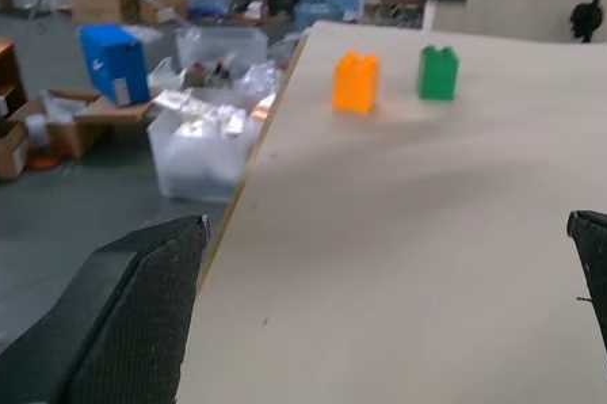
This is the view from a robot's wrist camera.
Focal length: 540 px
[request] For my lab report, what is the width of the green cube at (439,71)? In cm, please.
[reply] 3.4 cm
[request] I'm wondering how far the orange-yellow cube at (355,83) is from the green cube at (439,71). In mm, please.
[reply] 88 mm
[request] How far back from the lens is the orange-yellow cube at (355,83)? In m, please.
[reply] 0.439 m
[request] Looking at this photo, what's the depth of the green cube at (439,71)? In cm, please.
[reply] 48.2 cm
